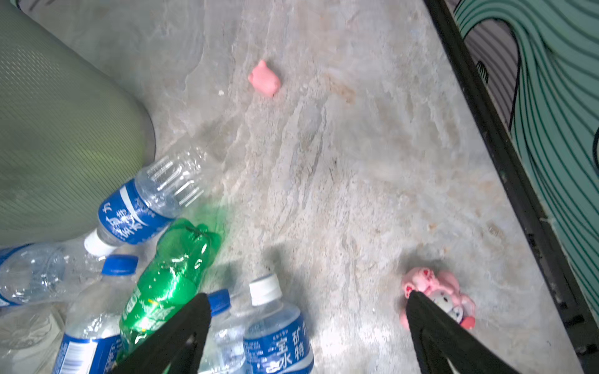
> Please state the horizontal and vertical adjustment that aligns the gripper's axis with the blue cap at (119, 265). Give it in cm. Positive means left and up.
20.9, -9.5
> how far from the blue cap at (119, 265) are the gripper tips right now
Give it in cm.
25.6
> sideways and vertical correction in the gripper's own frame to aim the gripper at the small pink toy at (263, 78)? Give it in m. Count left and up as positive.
0.055, 0.079
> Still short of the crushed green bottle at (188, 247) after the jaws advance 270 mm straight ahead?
no
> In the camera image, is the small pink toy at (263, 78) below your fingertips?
no
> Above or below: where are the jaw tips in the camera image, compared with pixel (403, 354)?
above
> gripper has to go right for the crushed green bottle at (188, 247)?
no
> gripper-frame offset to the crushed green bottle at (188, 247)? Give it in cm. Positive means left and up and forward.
12.3, -6.7, 10.8
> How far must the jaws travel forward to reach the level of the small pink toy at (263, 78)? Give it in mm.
242
